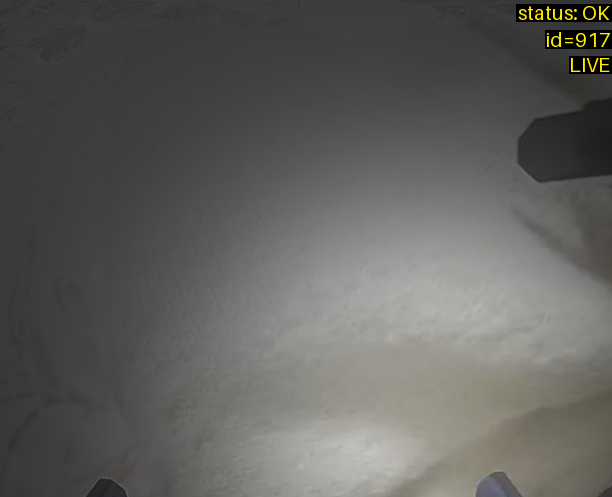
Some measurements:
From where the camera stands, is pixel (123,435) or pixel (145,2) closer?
Pixel (123,435)
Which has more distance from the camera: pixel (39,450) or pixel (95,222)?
Pixel (95,222)
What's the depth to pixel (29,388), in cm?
17.4 cm
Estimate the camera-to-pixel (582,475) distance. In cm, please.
16.7 cm
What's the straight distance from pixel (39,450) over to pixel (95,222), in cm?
12.1 cm
